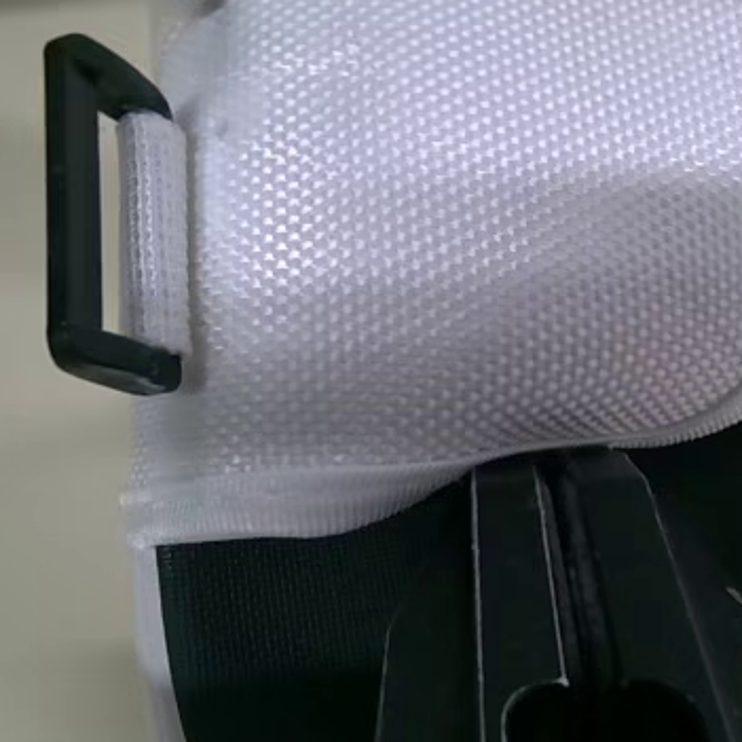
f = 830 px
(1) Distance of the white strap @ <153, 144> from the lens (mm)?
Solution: 81 millimeters
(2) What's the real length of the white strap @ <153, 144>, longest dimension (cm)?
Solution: 2.3 centimeters
